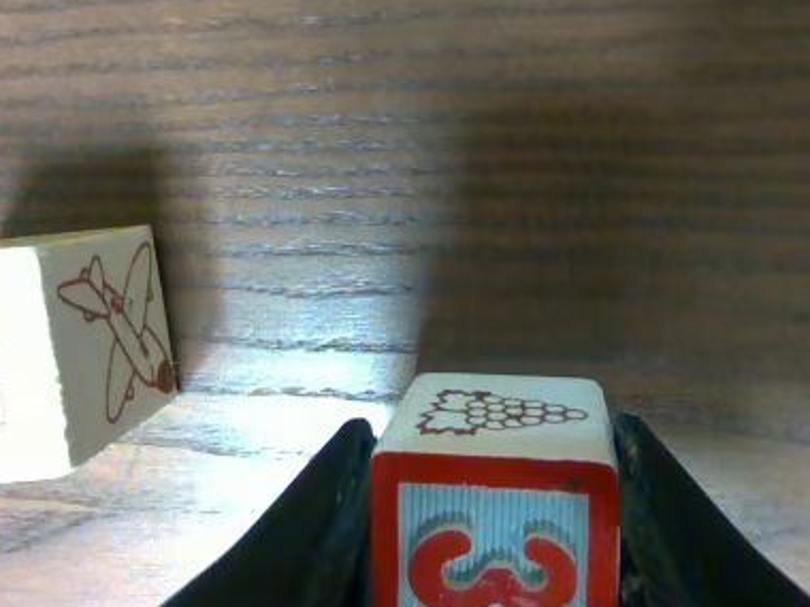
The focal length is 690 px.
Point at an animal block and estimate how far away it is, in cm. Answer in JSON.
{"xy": [495, 518], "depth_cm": 7.4}
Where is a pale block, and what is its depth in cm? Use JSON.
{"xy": [3, 343], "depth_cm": 8.6}
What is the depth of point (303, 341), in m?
0.113
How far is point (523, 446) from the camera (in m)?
0.078
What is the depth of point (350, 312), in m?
0.112
